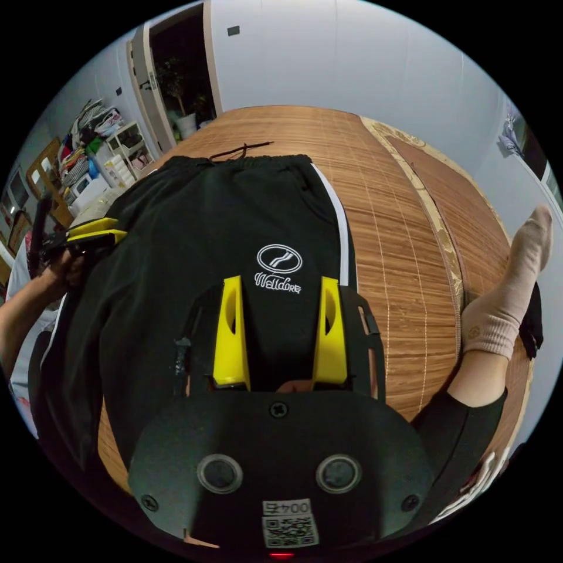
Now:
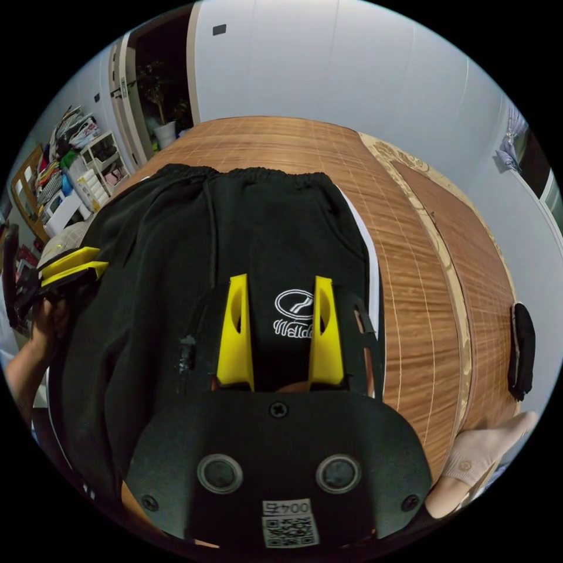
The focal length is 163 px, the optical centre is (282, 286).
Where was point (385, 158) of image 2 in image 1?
[381, 134]
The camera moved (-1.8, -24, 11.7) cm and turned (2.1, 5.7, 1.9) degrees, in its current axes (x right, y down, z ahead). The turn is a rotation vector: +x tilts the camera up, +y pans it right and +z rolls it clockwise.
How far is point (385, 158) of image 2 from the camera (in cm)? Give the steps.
Match in image 1: (381, 134)
Lens distortion: too large to triangulate
Depth by eye ≈ 49.5 cm
